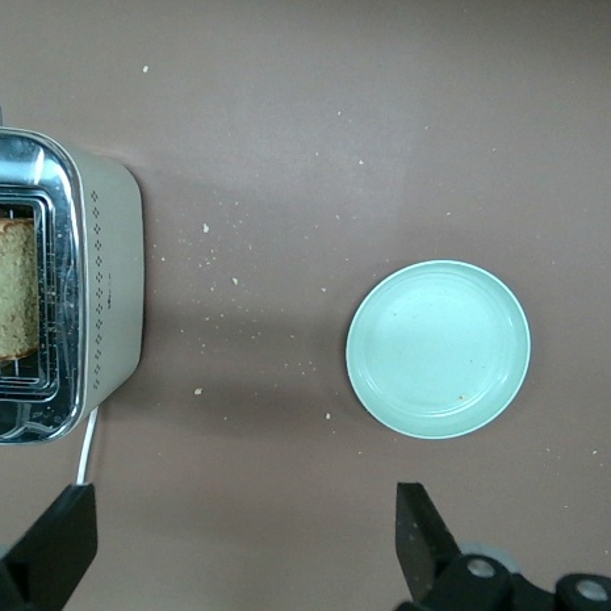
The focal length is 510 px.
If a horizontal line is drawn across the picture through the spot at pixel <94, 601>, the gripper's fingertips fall above it.
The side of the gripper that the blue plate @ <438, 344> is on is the right.
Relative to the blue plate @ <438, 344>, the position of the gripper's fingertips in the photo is lower.
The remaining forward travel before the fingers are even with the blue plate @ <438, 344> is 404 mm.
